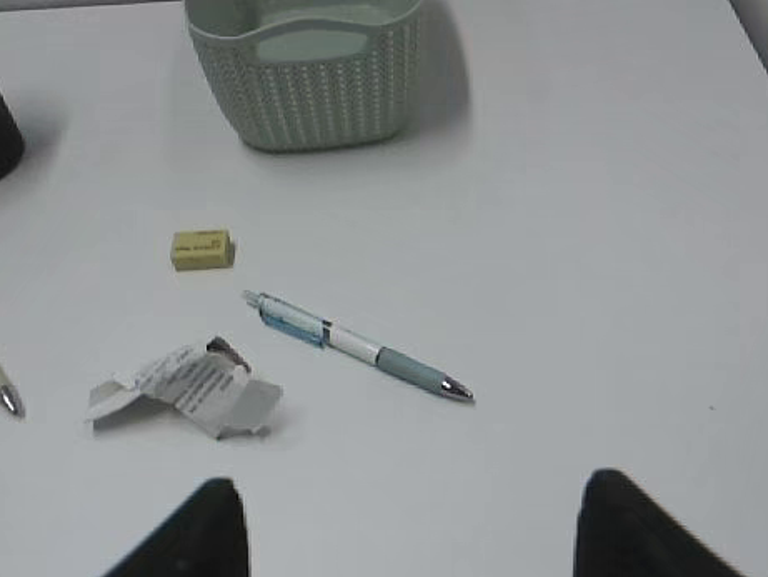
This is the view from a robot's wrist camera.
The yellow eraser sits 0.396 meters from the gripper's fingertips.
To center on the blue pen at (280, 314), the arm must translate left.
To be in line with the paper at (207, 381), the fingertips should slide 0.096 meters to the left.
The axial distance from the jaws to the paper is 0.260 meters.
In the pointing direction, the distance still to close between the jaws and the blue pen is 0.327 meters.
